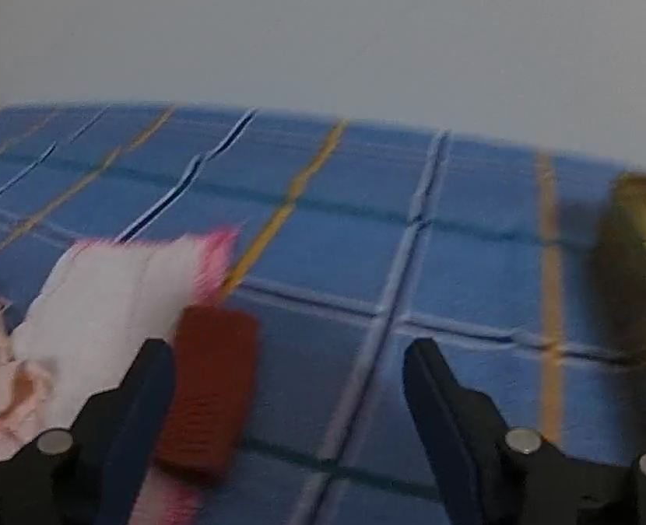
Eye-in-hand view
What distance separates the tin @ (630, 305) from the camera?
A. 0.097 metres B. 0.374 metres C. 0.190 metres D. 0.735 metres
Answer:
C.
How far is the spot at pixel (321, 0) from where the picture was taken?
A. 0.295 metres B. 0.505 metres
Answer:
A.
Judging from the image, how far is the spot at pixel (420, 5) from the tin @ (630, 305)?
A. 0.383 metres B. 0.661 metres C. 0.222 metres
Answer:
C.
